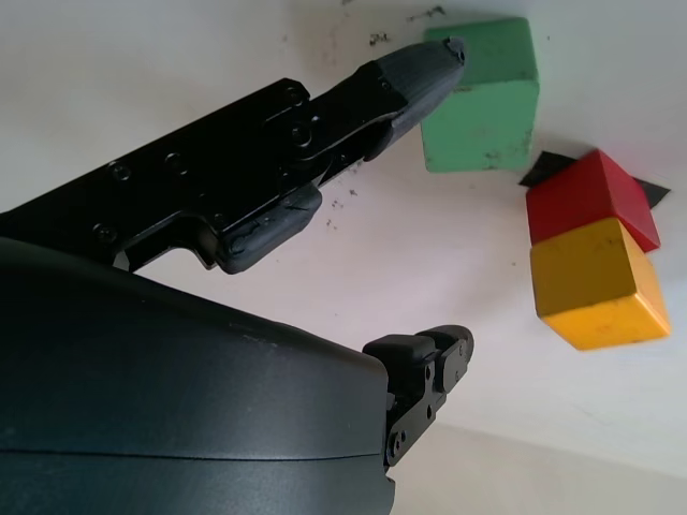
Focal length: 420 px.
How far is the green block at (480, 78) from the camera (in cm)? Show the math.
Actual span ≈ 6.5 cm
Endpoints: (480, 24), (480, 168)
Span in the image = 168 − 24 = 144 px
Depth = focal length × actual span / span in the image = 420 × 6.5 / 144 = 19.0 cm
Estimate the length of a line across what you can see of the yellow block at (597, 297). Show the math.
Actual span ≈ 6.4 cm
Endpoints: (578, 228), (611, 345)
Span in the image = √((611 − 578)² + (345 − 228)²) = 122 px
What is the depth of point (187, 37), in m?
0.220
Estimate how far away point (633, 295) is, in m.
0.187
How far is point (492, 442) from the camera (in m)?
0.773
